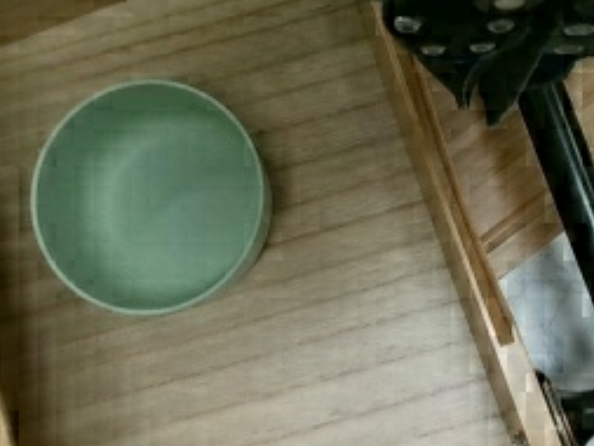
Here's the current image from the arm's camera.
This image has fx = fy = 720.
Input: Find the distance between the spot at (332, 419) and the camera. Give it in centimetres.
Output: 38.5 cm
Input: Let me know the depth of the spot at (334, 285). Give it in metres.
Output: 0.390 m
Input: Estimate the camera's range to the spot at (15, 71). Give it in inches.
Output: 16.4 in
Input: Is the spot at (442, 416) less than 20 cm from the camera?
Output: Nope
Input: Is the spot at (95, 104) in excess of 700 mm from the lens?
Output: Nope
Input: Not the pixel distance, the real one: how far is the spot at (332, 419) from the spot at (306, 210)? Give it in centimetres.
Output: 11.3 cm
